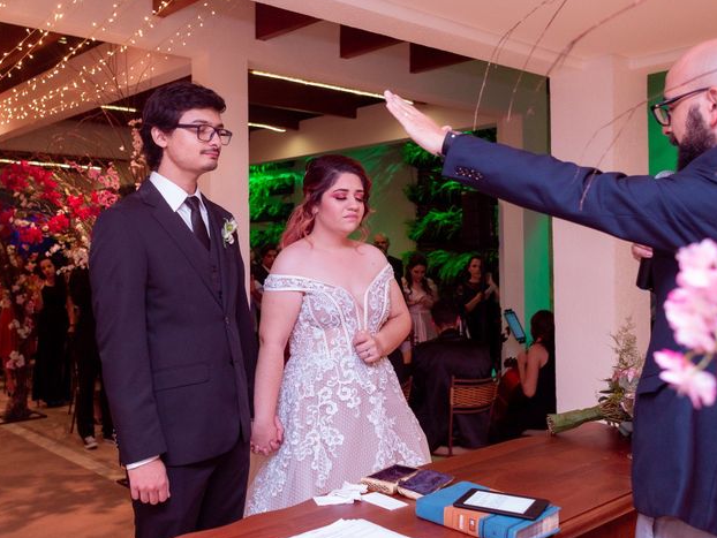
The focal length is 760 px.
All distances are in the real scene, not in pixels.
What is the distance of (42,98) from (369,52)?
327 cm

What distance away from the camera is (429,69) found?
6.35 meters

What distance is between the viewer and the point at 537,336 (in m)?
5.12

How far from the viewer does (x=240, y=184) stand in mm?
5079

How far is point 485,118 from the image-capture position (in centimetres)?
777

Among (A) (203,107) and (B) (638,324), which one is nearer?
(A) (203,107)

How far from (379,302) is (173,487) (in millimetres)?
1015

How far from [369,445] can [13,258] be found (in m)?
5.53

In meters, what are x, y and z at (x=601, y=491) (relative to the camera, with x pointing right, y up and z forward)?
(0.67, -0.62, 2.10)

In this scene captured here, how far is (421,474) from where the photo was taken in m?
2.11

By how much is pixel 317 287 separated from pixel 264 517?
3.17 feet

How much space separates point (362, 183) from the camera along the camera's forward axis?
2.83m

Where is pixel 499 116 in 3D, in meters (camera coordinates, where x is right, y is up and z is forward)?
(1.42, 1.53, 7.60)

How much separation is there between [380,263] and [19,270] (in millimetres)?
5321

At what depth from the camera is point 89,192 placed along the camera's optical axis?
16.1ft

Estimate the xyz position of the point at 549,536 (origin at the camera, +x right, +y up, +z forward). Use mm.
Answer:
(431, -604, 1712)

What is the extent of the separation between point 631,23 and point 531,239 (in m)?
4.47

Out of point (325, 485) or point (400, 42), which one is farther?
point (400, 42)

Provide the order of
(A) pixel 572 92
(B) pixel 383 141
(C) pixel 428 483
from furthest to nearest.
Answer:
(B) pixel 383 141 > (A) pixel 572 92 > (C) pixel 428 483

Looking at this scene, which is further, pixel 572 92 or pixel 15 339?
pixel 15 339

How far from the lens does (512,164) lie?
1.25 meters

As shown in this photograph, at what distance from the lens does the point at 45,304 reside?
7.87 metres

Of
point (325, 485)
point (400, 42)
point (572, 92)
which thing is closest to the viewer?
point (325, 485)
